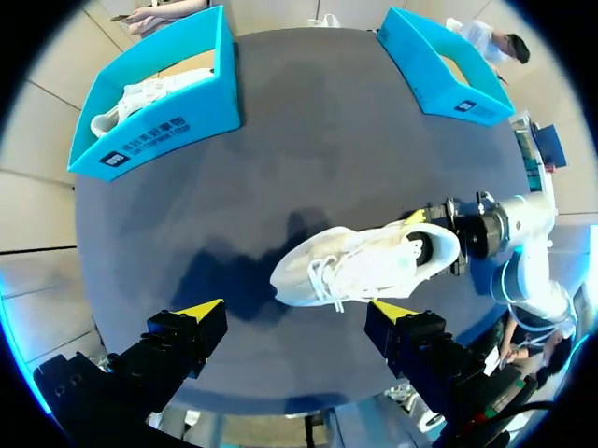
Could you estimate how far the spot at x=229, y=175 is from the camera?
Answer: 32.0 cm
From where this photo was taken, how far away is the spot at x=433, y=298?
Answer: 33.4 cm
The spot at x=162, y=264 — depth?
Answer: 31.4 cm
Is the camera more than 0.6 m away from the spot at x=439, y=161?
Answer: Nope
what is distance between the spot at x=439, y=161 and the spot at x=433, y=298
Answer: 29.9 cm
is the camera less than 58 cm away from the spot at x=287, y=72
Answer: Yep
